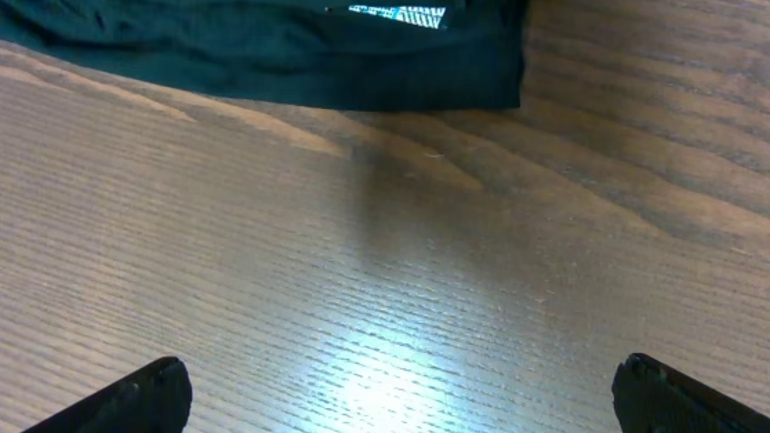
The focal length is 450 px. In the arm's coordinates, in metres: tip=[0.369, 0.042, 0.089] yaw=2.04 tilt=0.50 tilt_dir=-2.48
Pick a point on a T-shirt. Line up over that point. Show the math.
T-shirt: at (334, 40)
Going straight down, the gripper lands at: (424, 307)
Offset right in the image ≈ -0.036 m
Offset up in the image ≈ 0.112 m
Image right, in the arm's axes = (cos(yaw), sin(yaw)) = (cos(2.04), sin(2.04)) = (-0.452, 0.892)
Image up, in the arm's axes = (-sin(yaw), cos(yaw)) = (-0.892, -0.452)
Move = offset right * image right + offset up * image up = -0.036 * (-0.452, 0.892) + 0.112 * (-0.892, -0.452) = (-0.084, -0.083) m
Goal = tip + move = (0.369, 0.042) + (-0.084, -0.083) = (0.285, -0.041) m
Length of the move = sqrt((-0.084)^2 + (-0.083)^2) = 0.118 m
Already lined up (within 0.02 m)? 0.118 >= 0.02, so no
